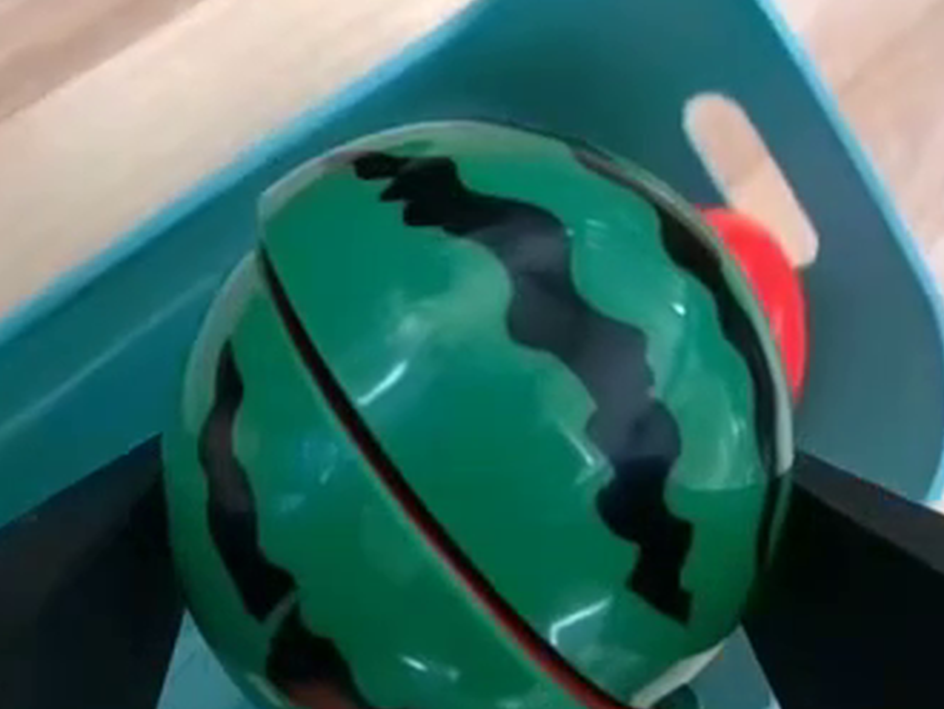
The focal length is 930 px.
Still short of the shallow teal-blue plastic tub at x=627, y=21 after the jaws advance 100 mm straight ahead? Reply YES or NO.
NO

What side-to-side motion aligns the claw with the shallow teal-blue plastic tub at x=627, y=21?
right: 32 mm

To aim at the shallow teal-blue plastic tub at x=627, y=21, must I shift up or down in what my camera sees?
up

